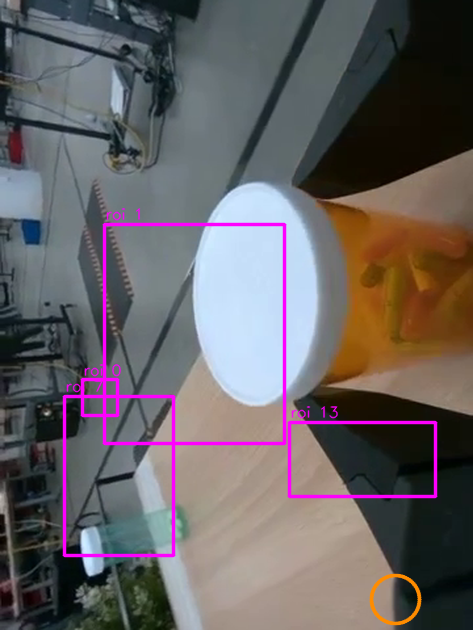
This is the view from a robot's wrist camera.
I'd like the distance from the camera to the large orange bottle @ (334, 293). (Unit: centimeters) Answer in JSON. {"estimate_cm": 8.0}
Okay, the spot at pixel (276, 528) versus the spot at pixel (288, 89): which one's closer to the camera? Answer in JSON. {"estimate": "spot at pixel (276, 528)"}
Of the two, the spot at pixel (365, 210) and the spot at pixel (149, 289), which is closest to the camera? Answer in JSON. {"estimate": "spot at pixel (365, 210)"}
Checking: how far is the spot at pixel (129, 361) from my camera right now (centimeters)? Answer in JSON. {"estimate_cm": 314.3}
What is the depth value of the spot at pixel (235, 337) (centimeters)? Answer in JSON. {"estimate_cm": 9.6}
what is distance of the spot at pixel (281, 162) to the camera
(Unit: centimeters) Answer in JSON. {"estimate_cm": 167.4}
